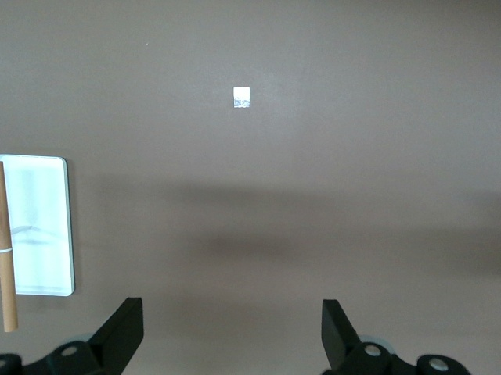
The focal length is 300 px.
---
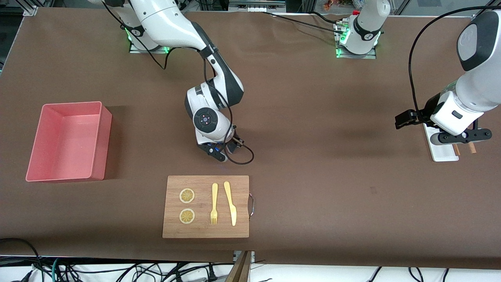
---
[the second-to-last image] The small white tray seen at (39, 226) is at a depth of 50.0 cm.
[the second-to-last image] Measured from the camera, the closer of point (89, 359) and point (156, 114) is point (89, 359).
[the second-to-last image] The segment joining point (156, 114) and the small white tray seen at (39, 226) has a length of 27.4 cm.
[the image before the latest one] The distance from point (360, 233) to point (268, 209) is 15.8 cm.
